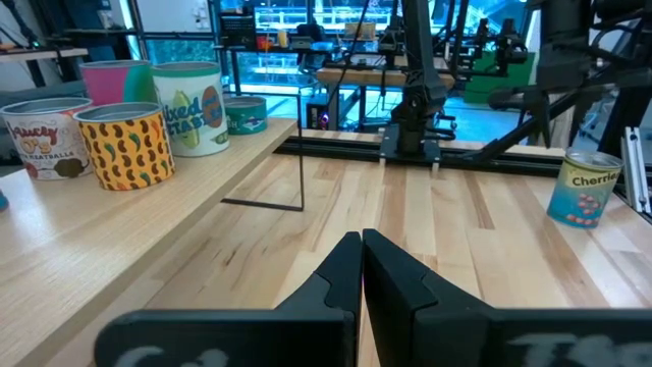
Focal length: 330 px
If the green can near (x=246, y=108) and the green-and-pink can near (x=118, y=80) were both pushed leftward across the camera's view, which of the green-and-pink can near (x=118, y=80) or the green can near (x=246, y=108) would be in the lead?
The green-and-pink can.
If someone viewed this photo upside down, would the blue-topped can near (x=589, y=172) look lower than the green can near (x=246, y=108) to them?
No.
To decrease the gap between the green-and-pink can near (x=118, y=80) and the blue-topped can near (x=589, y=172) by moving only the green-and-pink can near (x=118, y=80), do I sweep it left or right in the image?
Right.
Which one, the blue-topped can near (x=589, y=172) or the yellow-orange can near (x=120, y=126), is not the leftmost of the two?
The blue-topped can.
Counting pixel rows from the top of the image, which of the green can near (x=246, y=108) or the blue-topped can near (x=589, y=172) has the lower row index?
The green can.
